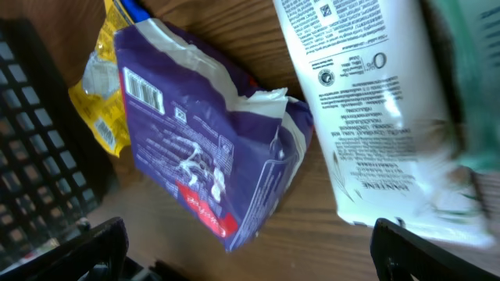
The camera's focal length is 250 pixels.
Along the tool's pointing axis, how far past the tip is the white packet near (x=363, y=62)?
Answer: Close to 0.038 m.
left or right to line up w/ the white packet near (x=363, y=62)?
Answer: Pretty sure it's right.
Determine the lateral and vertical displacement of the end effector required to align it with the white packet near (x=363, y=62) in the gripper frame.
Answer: You'd move 0.049 m right and 0.056 m up.
